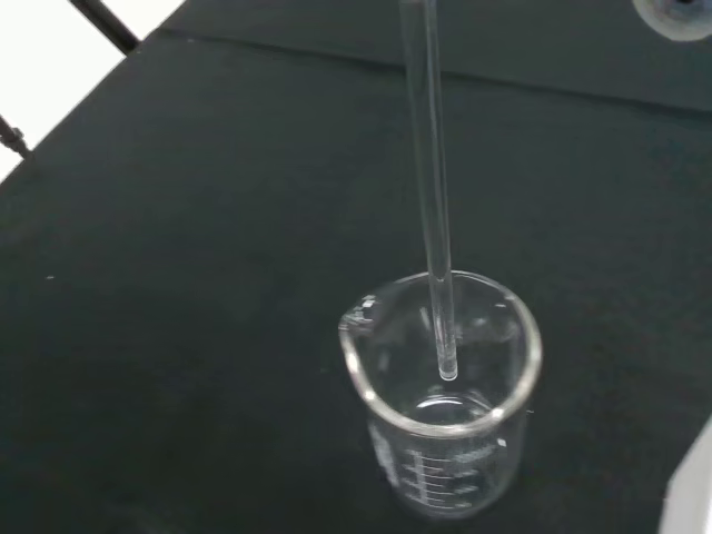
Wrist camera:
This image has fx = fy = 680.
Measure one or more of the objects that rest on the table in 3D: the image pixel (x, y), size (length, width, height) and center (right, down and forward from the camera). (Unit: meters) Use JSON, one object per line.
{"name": "clear glass beaker", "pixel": [448, 450], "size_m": [0.067, 0.066, 0.097], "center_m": [0.037, 0.057, 0.280]}

